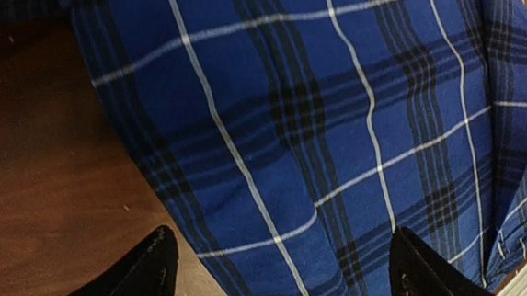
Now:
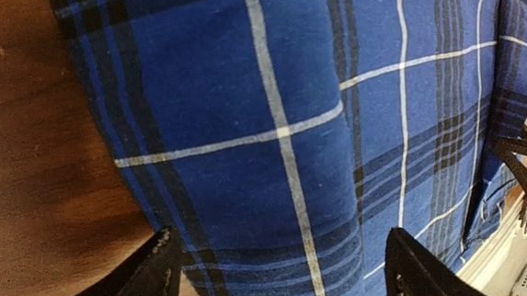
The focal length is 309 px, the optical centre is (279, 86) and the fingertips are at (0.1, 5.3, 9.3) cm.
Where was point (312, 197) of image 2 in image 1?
[301, 268]
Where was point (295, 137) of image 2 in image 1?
[284, 241]
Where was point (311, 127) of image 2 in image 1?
[292, 235]
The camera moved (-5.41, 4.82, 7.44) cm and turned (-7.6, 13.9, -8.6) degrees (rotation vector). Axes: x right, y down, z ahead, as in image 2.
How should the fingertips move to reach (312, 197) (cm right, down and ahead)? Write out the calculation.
In image 1: (301, 268)
Lens distortion: noticeable, but triangulation still works here
Without the rotation = (301, 268) rotated by (7.6, -13.9, 8.6) degrees = (203, 215)
Disparity in x = 203 - 312 = -109 px
Pixels from centre = 203 - 279 = -76 px
Depth = (focal length · move right - pixels from centre · move ahead) / disparity = (309 · (-5.41) - (-76) · 7.44) / (-109) = (-1671.69 - (-565.44)) / (-109) = -1106.25 / (-109) = 10.1 cm
Right of the camera ≈ 1.1 cm
Down from the camera ≈ 3.8 cm
Offset = (right, down, depth) - fingertips = (1.1, 3.8, 10.1) - (0.1, 5.3, 9.3) = (1.0, -1.5, 0.8) cm
Between the fingers? maybe
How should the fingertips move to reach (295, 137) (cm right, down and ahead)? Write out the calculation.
In image 1: (284, 241)
Lens distortion: noticeable, but triangulation still works here
Without the rotation = (284, 241) rotated by (7.6, -13.9, 8.6) degrees = (190, 190)
Disparity in x = 190 - 295 = -105 px
Pixels from centre = 190 - 279 = -89 px
Depth = (focal length · move right - pixels from centre · move ahead) / disparity = (309 · (-5.41) - (-89) · 7.44) / (-105) = (-1671.69 - (-662.16)) / (-105) = -1009.53 / (-105) = 9.6 cm
Right of the camera = (x - centre x) · depth / focal length = (295 - 279) · 9.6 / 309 = 0.5 cm
Down from the camera = (y - centre y) · depth / focal length = (137 - 86) · 9.6 / 309 = 1.6 cm
Offset = (right, down, depth) - fingertips = (0.5, 1.6, 9.6) - (0.1, 5.3, 9.3) = (0.4, -3.7, 0.3) cm
Between the fingers? no
